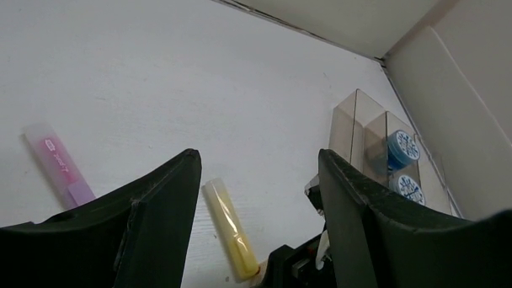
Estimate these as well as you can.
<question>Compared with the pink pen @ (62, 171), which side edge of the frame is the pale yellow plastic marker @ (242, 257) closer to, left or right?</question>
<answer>right</answer>
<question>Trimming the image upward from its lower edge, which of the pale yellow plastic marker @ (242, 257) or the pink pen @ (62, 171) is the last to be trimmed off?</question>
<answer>the pink pen</answer>
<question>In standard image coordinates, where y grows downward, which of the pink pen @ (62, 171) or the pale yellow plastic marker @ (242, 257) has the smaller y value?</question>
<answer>the pink pen</answer>
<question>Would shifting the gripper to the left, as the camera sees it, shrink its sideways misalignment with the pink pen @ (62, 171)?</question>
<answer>yes</answer>
